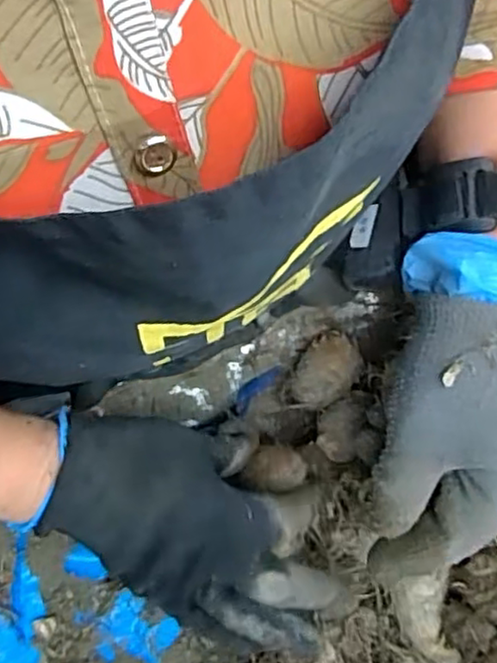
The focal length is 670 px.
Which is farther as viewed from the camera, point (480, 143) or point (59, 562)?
point (59, 562)

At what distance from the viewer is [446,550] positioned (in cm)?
31.9

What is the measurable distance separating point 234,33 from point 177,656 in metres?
0.371

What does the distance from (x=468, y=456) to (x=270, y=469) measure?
0.106m

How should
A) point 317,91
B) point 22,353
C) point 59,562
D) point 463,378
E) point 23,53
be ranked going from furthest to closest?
point 59,562 > point 463,378 > point 22,353 > point 317,91 > point 23,53

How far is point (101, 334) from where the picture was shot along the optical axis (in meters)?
0.226

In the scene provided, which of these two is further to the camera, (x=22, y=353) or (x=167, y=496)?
(x=167, y=496)

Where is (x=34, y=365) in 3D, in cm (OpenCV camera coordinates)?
(-7.8, 1.2, 23.6)

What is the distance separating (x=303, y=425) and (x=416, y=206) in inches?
6.55

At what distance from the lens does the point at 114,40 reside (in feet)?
0.536

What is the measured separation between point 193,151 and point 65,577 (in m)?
0.318

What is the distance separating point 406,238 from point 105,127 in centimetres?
20.5

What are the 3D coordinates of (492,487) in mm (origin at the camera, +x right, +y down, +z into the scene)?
(102, 66, 308)

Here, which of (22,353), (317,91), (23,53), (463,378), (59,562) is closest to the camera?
(23,53)

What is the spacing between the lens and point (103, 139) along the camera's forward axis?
183mm

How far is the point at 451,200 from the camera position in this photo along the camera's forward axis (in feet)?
1.034

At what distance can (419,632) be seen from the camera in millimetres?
388

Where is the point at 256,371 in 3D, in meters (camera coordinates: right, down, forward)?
(0.003, 0.025, 0.455)

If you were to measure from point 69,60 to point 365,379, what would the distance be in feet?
1.008

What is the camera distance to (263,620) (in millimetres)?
343

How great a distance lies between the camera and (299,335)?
45.9cm

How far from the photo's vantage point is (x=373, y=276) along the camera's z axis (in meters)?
0.350
